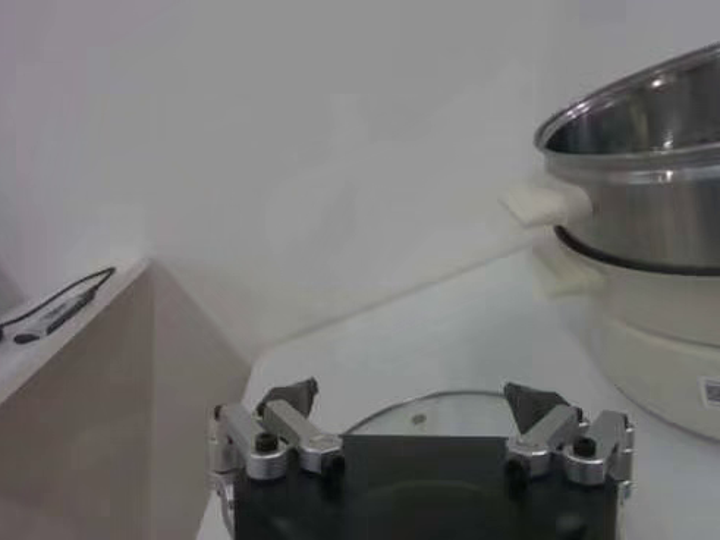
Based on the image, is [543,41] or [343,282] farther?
[343,282]

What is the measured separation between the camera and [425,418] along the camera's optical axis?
0.46 meters

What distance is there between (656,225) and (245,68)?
0.53 m

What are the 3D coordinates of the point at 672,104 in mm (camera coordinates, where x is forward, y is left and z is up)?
(412, -281, 148)

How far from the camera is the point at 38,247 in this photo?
0.71m

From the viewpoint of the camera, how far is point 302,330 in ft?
2.48

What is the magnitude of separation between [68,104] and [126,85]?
0.266 feet

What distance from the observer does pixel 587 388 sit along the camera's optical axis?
417 mm

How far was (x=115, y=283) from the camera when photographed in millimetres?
618

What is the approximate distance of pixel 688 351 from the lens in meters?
0.29

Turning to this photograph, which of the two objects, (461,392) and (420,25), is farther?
(420,25)

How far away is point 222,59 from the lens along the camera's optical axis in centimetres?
61.3

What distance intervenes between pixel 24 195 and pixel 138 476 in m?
0.49

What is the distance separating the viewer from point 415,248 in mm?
703

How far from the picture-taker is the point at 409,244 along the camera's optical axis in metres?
0.70

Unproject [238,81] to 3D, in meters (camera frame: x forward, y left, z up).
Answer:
(0.623, 0.153, 0.239)

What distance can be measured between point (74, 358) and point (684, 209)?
2.723 ft

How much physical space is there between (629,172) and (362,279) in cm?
49.4

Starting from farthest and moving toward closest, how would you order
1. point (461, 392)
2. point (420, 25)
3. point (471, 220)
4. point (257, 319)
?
1. point (257, 319)
2. point (471, 220)
3. point (420, 25)
4. point (461, 392)

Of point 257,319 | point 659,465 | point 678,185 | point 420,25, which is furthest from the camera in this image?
point 257,319

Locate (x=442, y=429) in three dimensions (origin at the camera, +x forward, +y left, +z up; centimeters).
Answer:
(43.7, -7.6, -14.6)

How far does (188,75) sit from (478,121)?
37.7cm

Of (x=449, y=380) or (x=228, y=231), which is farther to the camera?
(x=228, y=231)
